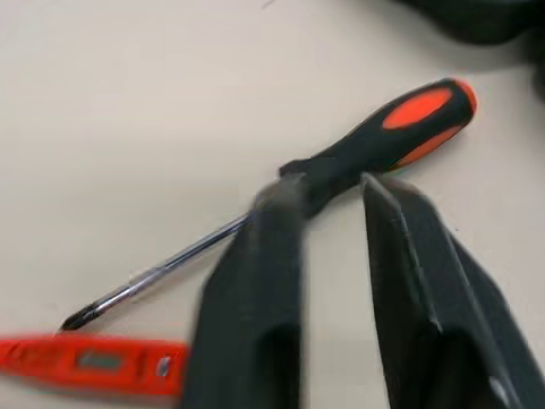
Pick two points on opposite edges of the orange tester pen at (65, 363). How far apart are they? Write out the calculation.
True size ≈ 1.9 cm
Edge pixels: (64, 388), (68, 334)
Size in the image = sqrt((68 - 64)^2 + (388 - 334)^2) = 54 px
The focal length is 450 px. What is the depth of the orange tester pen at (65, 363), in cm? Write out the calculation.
Distance from the camera = focal length * true size / size in the image = 450 * 1.9 / 54 = 15.8 cm
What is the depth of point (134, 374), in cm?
15.3
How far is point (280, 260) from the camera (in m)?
0.06
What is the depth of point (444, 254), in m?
0.07
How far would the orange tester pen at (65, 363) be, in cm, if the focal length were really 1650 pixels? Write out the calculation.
Distance from the camera = focal length * true size / size in the image = 1650 * 1.9 / 54 = 58.1 cm
